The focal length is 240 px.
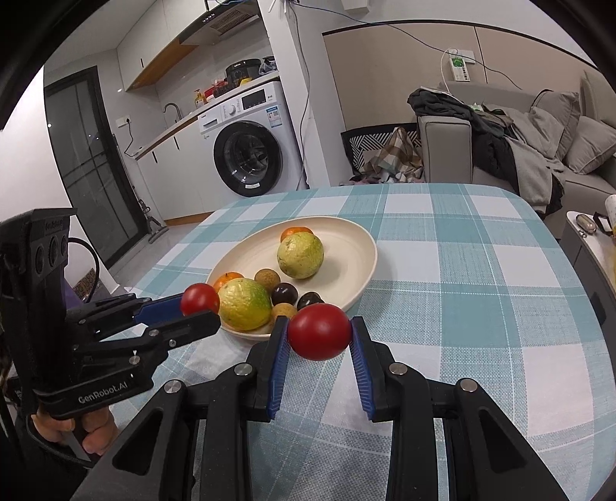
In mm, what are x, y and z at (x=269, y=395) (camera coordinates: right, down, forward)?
(-13, 46, 65)

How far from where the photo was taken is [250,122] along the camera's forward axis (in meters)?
1.13

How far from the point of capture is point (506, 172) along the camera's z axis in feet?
2.03

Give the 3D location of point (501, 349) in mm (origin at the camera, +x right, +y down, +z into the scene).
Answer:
(151, 75, 126)

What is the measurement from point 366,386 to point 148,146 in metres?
2.39

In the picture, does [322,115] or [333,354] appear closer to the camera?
[333,354]

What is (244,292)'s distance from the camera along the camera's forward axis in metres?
0.19

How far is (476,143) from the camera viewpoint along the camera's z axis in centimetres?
65.8

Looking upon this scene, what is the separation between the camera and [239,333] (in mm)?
183

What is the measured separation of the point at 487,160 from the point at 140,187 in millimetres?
2713

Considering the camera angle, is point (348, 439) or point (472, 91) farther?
point (472, 91)

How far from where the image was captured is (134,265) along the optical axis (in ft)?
5.62

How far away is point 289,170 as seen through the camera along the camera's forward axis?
1.26 meters

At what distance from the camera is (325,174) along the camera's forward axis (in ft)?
4.07

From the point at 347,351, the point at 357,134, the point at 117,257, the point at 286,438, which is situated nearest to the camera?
the point at 286,438

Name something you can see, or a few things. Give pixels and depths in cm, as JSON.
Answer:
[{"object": "washing machine", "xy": [245, 153], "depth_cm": 147.8}, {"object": "plate", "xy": [358, 250], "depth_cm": 26.4}]

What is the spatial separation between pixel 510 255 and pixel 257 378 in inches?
11.19

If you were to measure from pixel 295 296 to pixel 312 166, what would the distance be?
1.14 m
